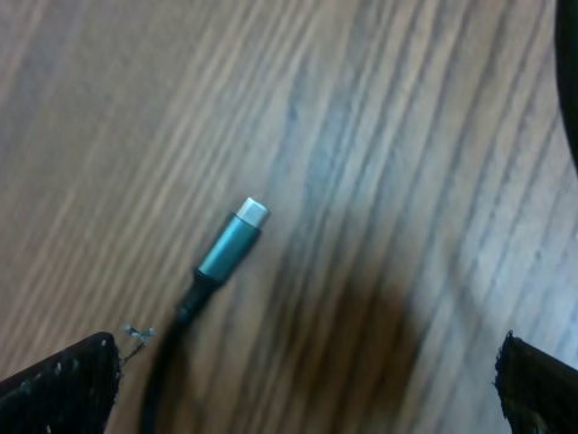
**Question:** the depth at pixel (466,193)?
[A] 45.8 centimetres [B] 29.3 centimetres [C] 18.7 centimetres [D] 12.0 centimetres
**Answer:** [D]

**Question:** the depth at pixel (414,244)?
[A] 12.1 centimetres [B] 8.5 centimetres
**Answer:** [A]

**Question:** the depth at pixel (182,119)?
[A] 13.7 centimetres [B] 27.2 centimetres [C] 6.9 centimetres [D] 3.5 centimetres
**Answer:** [A]

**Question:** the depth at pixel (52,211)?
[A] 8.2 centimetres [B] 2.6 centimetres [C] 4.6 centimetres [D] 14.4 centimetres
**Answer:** [D]

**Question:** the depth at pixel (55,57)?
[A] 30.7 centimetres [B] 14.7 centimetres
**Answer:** [B]

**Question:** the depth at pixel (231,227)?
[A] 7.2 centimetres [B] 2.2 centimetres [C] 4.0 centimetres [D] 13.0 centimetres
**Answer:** [D]

